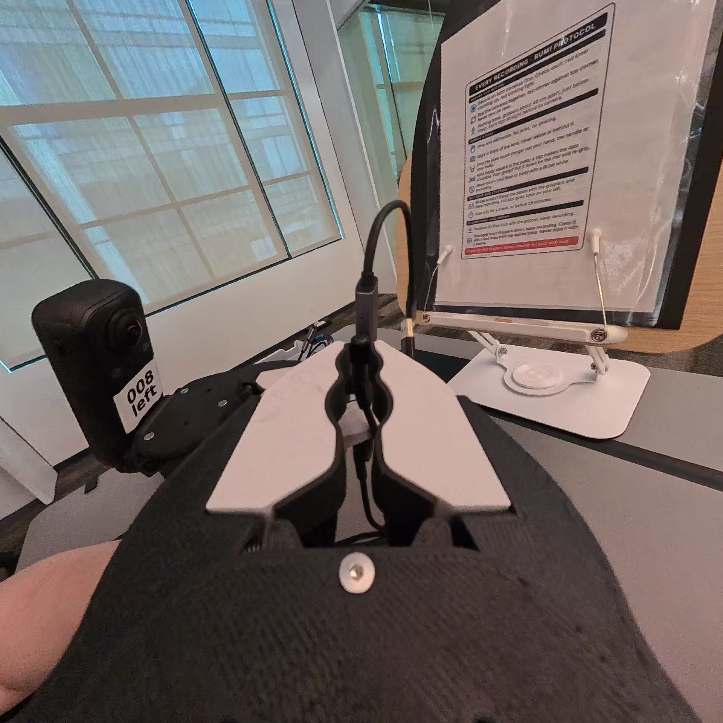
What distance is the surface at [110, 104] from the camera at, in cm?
214.3 centimeters

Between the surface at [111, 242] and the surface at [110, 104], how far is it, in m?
0.941 meters

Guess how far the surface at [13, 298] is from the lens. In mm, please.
1979 millimeters

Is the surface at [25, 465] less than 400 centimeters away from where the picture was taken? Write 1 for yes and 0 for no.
1

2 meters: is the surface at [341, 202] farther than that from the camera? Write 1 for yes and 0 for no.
1

